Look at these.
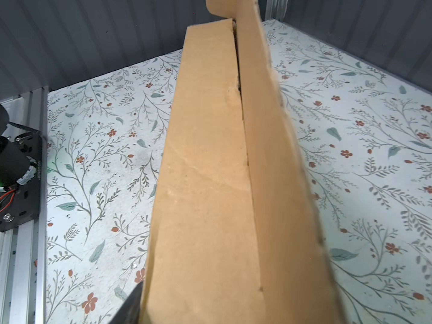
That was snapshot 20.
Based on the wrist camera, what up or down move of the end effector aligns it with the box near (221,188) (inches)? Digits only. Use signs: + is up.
+1.4
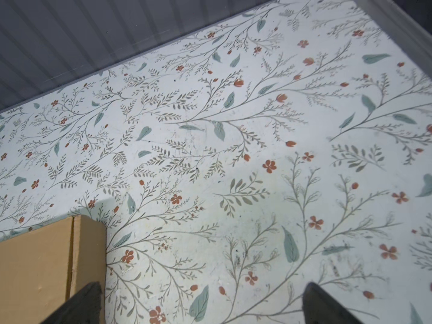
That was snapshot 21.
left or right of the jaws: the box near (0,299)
left
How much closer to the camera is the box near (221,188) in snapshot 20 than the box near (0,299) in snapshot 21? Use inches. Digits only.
5.0
